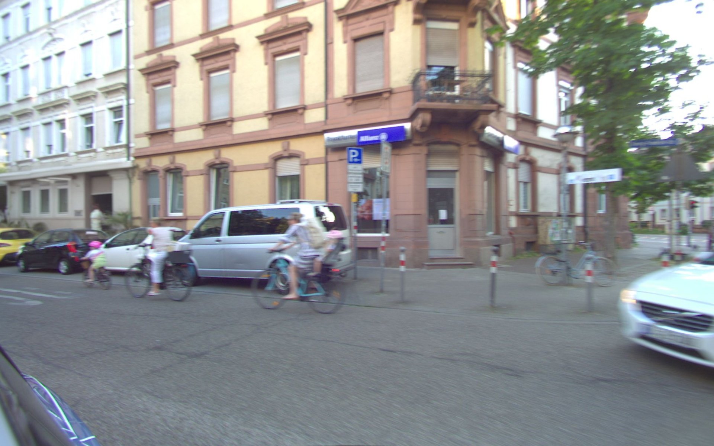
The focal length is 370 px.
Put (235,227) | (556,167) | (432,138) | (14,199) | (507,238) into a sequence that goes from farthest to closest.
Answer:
1. (14,199)
2. (556,167)
3. (507,238)
4. (432,138)
5. (235,227)

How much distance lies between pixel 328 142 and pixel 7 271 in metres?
12.4

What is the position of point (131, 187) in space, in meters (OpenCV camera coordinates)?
(-10.33, -1.55, 17.44)

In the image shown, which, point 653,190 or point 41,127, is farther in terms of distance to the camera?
point 41,127

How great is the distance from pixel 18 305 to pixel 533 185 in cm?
1653

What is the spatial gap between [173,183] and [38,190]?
34.1ft

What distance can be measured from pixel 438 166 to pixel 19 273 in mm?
14701

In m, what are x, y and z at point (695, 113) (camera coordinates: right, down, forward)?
(12.80, -3.93, 13.82)

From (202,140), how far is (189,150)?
71cm

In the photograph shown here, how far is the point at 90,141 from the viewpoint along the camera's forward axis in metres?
19.7

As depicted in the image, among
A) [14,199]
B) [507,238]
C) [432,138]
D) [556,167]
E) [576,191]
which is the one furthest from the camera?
[14,199]

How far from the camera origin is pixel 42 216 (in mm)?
20800

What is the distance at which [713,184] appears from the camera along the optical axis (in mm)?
13275

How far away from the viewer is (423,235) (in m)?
11.3

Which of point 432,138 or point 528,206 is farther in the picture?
point 528,206

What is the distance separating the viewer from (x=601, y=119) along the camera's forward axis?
26.3 ft

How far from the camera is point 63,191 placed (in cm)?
1988

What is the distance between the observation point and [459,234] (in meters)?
11.8

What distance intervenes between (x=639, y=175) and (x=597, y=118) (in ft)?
8.00

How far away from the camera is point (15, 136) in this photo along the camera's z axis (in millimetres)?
22092

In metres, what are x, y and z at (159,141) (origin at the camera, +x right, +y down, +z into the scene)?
(-8.59, -3.50, 16.58)

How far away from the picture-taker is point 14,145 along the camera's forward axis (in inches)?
872

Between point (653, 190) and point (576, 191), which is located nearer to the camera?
point (653, 190)
